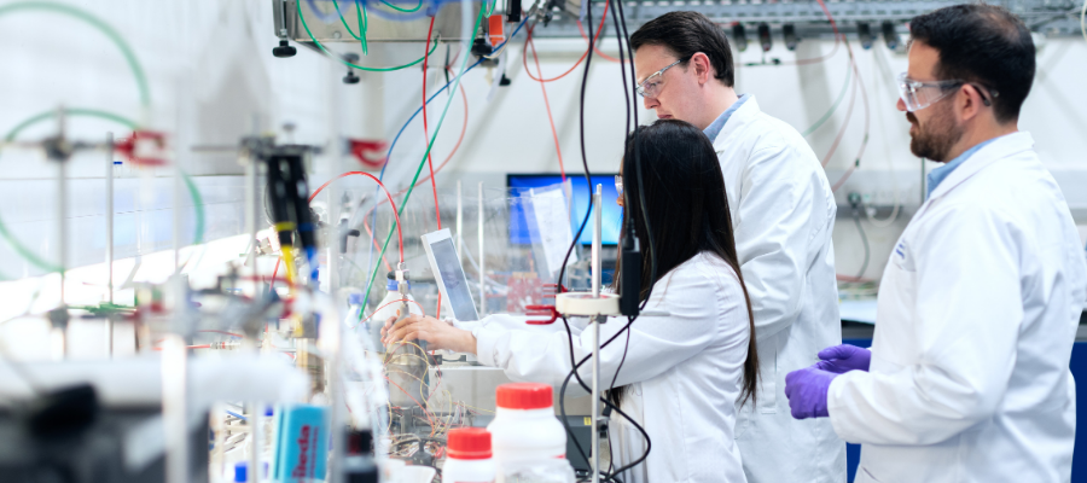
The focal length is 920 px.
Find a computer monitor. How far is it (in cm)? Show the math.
Position in the image: (576, 208)
Opposite edges: (515, 203), (622, 211)
Size in the image = √((622 − 515)² + (211 − 203)²) = 107 px
Actual size ≈ 41.2 cm
Depth = focal length × actual size / size in the image = 920 × 41.2 / 107 = 354.2 cm
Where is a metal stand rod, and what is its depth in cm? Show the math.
Position in the image: (110, 239)
Opposite edges: (110, 133), (110, 355)
Size in the image = 355 − 133 = 222 px
Actual size ≈ 35.9 cm
Depth = focal length × actual size / size in the image = 920 × 35.9 / 222 = 148.8 cm
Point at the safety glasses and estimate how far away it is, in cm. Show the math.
Position in the image: (934, 92)
Opposite edges: (899, 92), (995, 92)
Size in the image = 995 − 899 = 96 px
Actual size ≈ 17.2 cm
Depth = focal length × actual size / size in the image = 920 × 17.2 / 96 = 164.8 cm
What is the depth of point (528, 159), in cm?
389.3
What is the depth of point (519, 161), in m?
3.89
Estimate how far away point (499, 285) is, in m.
2.75
